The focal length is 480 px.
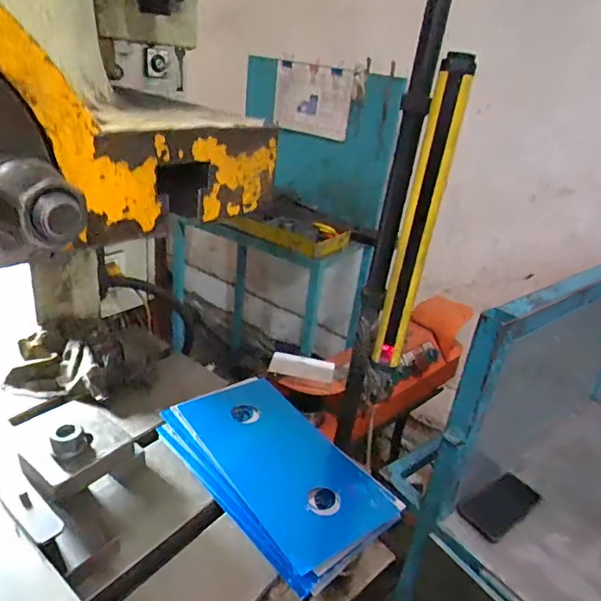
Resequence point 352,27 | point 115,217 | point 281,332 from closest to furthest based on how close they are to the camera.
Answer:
1. point 115,217
2. point 352,27
3. point 281,332

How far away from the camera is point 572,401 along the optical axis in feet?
3.563

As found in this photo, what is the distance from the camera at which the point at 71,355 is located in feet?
2.429

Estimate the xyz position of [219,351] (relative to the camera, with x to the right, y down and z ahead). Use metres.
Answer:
(-0.432, 0.275, 2.588)

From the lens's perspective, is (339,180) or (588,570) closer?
(588,570)

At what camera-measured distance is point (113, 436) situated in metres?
0.575

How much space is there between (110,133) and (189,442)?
1.535 feet

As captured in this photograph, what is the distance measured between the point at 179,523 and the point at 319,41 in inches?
58.82

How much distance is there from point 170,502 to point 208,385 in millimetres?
256

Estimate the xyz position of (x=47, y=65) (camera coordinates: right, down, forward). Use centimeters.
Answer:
(-11.0, -10.3, 21.2)

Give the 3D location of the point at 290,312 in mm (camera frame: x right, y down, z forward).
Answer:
(-47, 55, 2303)

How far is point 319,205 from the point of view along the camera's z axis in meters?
1.729

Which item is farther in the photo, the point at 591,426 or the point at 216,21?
the point at 216,21

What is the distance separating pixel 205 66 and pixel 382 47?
785 mm

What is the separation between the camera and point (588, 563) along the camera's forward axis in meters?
0.841

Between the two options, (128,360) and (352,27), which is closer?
(128,360)

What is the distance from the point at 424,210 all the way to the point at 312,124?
1.179 metres

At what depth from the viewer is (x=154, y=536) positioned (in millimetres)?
531

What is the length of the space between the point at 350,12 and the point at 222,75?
23.83 inches

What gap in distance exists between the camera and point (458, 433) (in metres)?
0.755

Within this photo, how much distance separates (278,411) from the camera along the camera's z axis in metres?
0.681

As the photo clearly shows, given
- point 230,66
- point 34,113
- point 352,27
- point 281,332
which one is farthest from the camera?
point 281,332

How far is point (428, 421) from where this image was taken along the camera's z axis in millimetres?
2076
